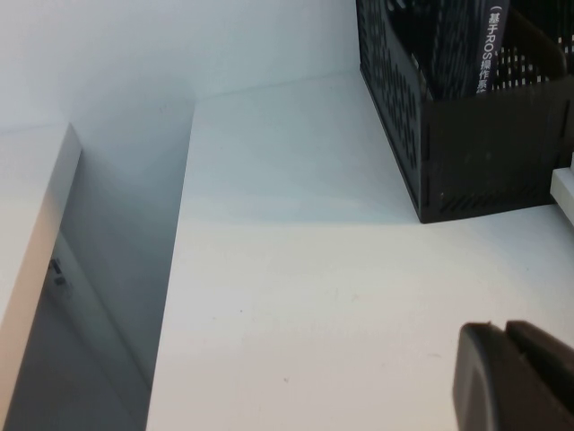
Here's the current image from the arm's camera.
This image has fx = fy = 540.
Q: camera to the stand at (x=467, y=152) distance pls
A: The distance from the camera to the stand at (x=467, y=152) is 34.0 centimeters.
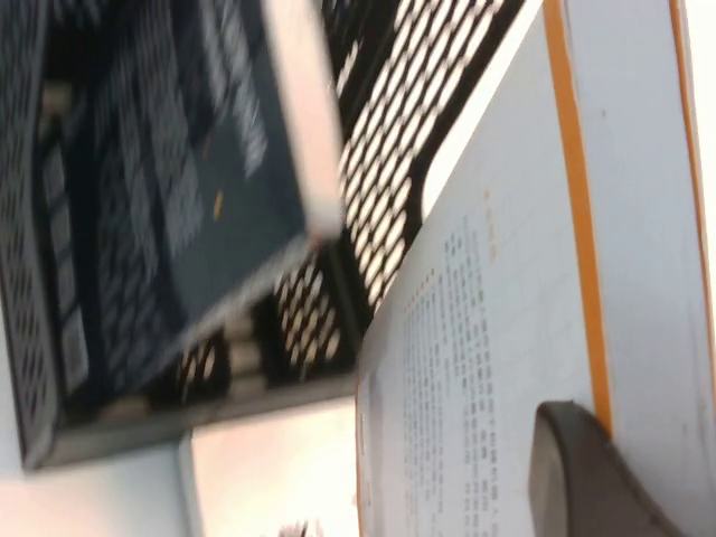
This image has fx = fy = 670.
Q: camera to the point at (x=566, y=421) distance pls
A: The distance from the camera to the point at (x=566, y=421) is 10.1 centimeters.
